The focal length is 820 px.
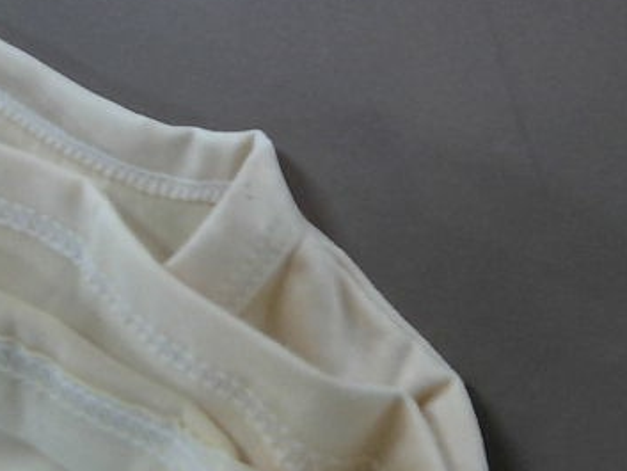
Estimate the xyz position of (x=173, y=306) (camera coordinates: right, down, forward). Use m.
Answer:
(-0.029, 0.014, 0.171)

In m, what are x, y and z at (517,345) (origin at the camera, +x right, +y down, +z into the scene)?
(0.042, 0.023, 0.169)

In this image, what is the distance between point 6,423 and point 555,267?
0.397 feet

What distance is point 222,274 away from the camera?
171mm

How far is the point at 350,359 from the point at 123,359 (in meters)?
0.05

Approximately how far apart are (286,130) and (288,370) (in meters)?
0.05

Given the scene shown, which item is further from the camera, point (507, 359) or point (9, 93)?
point (9, 93)

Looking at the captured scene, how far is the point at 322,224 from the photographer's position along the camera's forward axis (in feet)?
0.59

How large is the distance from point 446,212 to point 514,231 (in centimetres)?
1.5

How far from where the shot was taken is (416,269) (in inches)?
6.85

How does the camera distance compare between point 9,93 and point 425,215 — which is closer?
point 425,215

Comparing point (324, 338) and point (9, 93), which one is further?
point (9, 93)

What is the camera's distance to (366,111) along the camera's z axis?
0.18 meters

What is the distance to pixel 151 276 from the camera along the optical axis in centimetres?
17.2

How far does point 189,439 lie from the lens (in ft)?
0.55

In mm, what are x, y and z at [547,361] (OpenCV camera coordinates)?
(48, 26, 168)

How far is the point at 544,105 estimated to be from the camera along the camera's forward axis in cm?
16.7

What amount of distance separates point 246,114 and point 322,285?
43 mm

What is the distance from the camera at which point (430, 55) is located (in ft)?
0.57

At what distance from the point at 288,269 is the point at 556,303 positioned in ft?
0.18

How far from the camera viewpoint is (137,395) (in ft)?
0.57
